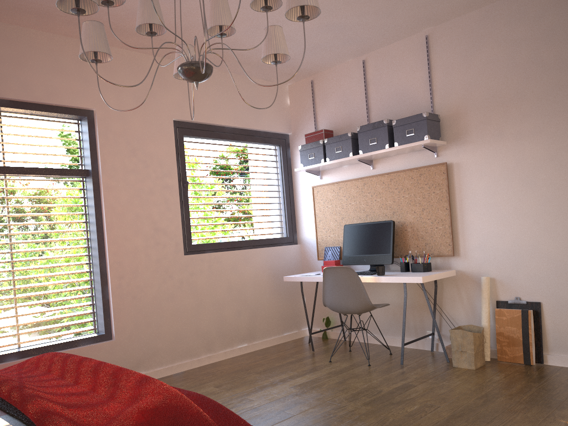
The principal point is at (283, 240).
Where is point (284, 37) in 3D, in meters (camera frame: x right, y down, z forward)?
(0.00, -1.10, 2.69)

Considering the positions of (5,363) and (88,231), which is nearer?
(5,363)

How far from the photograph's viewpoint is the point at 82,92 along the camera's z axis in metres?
4.03

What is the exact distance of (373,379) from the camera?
12.5 feet

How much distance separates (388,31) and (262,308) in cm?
297

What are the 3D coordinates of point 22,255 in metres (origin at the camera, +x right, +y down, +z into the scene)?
(-2.03, 0.12, 3.82)

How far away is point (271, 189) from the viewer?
18.2ft

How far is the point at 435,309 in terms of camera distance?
4.45 meters

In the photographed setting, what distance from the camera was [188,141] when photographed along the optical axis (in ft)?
15.8

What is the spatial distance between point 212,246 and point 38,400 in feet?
10.4

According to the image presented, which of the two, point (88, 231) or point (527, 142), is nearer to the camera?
point (527, 142)

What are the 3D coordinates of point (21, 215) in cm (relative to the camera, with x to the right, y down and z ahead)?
(-204, -19, 383)

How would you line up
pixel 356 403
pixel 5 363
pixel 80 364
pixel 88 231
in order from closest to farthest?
pixel 80 364 → pixel 356 403 → pixel 5 363 → pixel 88 231

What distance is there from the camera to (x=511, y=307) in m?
4.01

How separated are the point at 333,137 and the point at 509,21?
1.78 metres

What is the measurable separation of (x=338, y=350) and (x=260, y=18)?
3091 mm

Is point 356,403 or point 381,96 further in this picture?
point 381,96

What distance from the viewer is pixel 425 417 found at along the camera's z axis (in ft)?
9.76

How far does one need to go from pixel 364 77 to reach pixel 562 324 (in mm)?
2865

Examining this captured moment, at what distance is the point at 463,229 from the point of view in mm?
4272

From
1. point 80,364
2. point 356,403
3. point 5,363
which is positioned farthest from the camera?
point 5,363

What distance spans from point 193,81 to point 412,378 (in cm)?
271

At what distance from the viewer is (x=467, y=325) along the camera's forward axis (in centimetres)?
407
